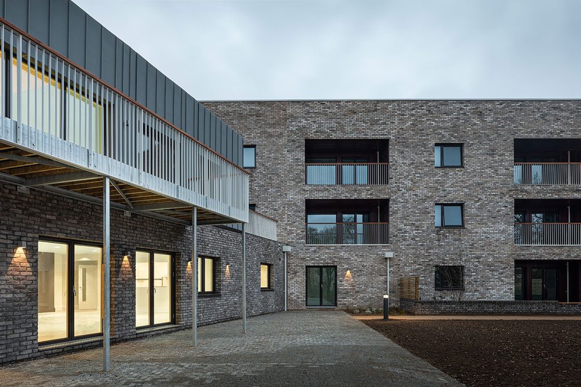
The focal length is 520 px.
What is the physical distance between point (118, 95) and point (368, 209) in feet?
63.9

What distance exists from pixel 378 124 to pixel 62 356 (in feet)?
61.2

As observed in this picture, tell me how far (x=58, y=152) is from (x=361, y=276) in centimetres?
1907

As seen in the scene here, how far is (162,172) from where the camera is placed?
934 cm

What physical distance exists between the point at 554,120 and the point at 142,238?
2063 centimetres

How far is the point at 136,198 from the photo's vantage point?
10.3 m

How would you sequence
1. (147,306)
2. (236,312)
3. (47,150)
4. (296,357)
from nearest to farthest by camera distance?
(47,150)
(296,357)
(147,306)
(236,312)

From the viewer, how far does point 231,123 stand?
24.6 meters

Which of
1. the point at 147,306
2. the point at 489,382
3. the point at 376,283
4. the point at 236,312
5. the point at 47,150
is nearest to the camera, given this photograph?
the point at 47,150

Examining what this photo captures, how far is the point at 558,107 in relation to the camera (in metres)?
24.4

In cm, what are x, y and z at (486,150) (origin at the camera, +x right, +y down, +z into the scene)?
(924, -201, 2431)

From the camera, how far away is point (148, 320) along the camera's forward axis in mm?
12414

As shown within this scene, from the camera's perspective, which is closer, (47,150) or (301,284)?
(47,150)

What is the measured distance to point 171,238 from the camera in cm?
1332

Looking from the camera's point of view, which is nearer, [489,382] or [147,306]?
[489,382]

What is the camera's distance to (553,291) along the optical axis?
2588 cm

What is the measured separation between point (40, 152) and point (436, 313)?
18.1 m

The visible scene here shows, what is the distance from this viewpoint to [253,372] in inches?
312

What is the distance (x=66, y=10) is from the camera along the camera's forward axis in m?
9.77

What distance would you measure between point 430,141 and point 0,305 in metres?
20.4

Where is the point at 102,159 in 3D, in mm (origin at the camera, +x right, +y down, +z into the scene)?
(-2734, -503, 7527)

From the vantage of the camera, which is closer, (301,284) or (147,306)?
(147,306)

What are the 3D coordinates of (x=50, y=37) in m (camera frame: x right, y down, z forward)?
(-4.37, -2.84, 9.38)
